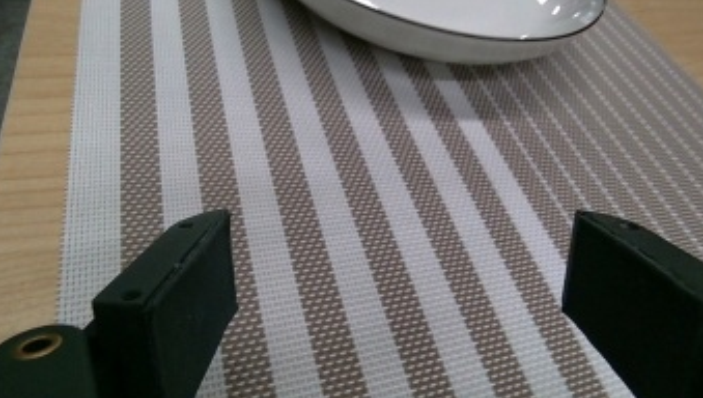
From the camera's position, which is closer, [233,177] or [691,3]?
[233,177]

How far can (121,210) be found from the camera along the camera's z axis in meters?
0.130

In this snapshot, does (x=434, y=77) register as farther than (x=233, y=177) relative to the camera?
Yes

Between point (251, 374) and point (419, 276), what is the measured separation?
5.5cm

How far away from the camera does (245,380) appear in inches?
4.25

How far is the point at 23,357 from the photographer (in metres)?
0.057

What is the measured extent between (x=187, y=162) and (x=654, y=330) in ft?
0.424

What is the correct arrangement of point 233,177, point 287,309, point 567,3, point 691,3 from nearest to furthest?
point 287,309, point 233,177, point 567,3, point 691,3

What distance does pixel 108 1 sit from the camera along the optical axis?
0.186m

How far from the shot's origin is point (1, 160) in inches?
5.23

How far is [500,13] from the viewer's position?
0.240 meters

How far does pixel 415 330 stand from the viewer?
124mm

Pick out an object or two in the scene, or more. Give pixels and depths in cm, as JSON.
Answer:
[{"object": "small plate", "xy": [440, 3], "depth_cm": 23.9}]

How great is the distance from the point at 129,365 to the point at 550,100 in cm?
20.0

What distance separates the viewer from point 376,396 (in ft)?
0.365

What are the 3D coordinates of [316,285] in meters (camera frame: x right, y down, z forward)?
(-0.010, 0.024, 0.127)

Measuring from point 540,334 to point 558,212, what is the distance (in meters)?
0.052

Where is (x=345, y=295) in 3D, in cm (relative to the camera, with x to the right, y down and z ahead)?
(-0.2, 2.7, 12.7)
